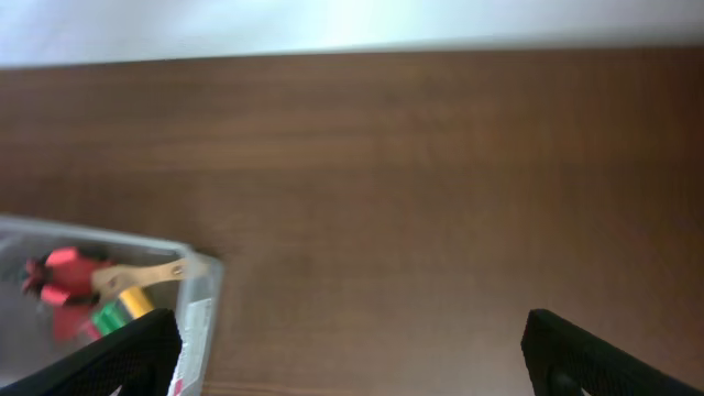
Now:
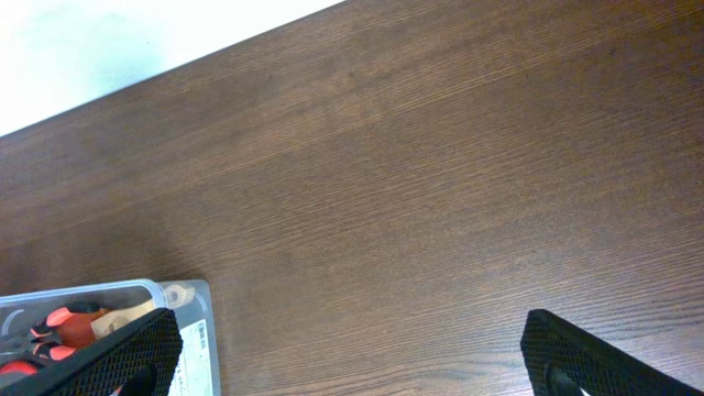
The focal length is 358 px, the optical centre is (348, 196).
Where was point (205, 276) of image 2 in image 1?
[221, 257]
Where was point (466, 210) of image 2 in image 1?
[482, 264]
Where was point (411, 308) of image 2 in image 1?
[410, 340]
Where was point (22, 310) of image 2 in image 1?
[22, 237]
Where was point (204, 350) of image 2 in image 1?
[204, 328]
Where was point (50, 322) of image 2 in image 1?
[49, 261]
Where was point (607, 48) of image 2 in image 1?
[634, 160]
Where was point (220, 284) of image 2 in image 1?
[234, 268]
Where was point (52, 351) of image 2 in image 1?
[44, 290]
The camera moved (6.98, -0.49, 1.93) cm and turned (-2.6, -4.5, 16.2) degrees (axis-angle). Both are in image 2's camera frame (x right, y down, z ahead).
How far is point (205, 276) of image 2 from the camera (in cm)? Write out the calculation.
Same point in image 1: (221, 257)
Lens distortion: small
Without the rotation = (221, 257) rotated by (2.6, 4.5, -16.2) degrees = (271, 267)
Disparity in x = 271 - 205 = 66 px
Pixels from centre = 271 - 348 = -77 px
Depth = (focal length * move right - pixels from centre * move ahead) / disparity = (358 * 6.98 - (-77) * 1.93) / 66 = (2498.84 - (-148.61)) / 66 = 2647.45 / 66 = 40.1 cm
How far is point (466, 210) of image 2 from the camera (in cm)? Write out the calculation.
Same point in image 1: (482, 264)
Lens distortion: small
Without the rotation = (482, 264) rotated by (2.6, 4.5, -16.2) degrees = (526, 204)
Disparity in x = 526 - 466 = 60 px
Pixels from centre = 526 - 348 = 178 px
Depth = (focal length * move right - pixels from centre * move ahead) / disparity = (358 * 6.98 - 178 * 1.93) / 60 = (2498.84 - 343.54) / 60 = 2155.3 / 60 = 35.9 cm
